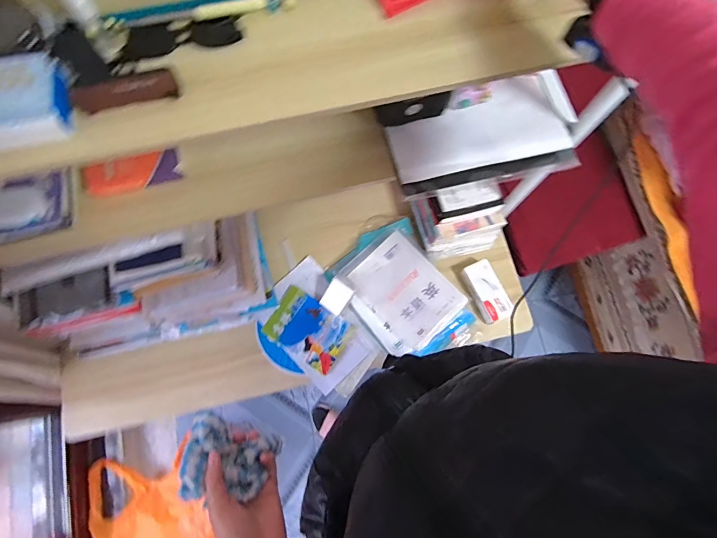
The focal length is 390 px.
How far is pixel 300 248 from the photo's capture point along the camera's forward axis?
1.115 m

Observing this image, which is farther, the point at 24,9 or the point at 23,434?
the point at 23,434

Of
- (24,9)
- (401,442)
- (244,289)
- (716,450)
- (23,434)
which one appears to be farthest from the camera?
(23,434)

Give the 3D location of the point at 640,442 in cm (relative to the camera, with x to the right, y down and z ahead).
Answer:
(14.1, 8.7, 19.3)

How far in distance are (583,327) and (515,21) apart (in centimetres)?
132.2

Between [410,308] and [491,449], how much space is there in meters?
0.737

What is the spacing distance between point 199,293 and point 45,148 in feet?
1.532

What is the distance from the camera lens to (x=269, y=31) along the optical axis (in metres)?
0.476

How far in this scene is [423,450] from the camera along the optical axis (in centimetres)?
29.9

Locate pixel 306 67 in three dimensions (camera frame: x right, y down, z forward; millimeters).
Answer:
(-64, -251, 479)

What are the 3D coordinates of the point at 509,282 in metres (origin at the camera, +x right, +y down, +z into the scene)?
(0.420, 0.037, 1.069)

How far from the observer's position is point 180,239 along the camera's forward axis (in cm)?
75.7

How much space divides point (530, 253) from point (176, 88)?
3.132 ft

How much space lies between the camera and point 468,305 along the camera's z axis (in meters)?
1.040

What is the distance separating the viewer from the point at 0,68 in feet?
1.304

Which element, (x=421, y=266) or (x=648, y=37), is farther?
(x=421, y=266)

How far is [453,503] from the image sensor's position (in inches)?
9.61

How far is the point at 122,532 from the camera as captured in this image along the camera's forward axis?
1246mm

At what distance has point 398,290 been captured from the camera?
3.280 feet

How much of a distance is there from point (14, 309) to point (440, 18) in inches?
37.95

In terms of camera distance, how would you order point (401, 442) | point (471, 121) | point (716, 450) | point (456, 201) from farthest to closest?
1. point (456, 201)
2. point (471, 121)
3. point (401, 442)
4. point (716, 450)

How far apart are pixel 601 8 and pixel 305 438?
4.524 ft

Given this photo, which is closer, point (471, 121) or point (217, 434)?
point (217, 434)
